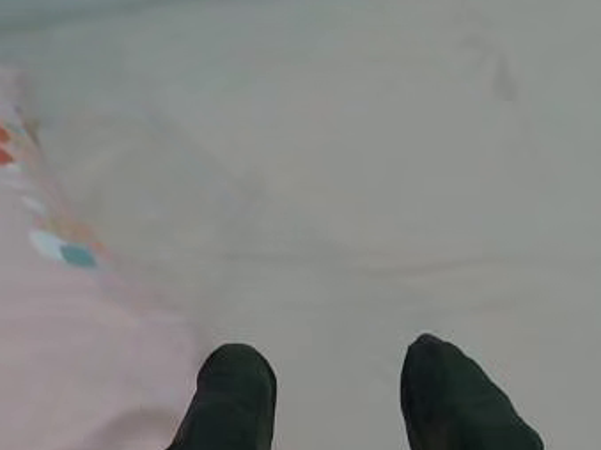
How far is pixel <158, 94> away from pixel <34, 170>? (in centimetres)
28.9 centimetres

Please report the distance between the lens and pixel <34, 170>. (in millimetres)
528 millimetres

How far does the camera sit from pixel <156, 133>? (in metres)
0.738 metres

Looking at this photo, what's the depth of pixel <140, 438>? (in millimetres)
309 millimetres

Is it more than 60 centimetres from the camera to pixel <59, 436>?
no

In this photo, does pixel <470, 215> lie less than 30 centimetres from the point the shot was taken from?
no

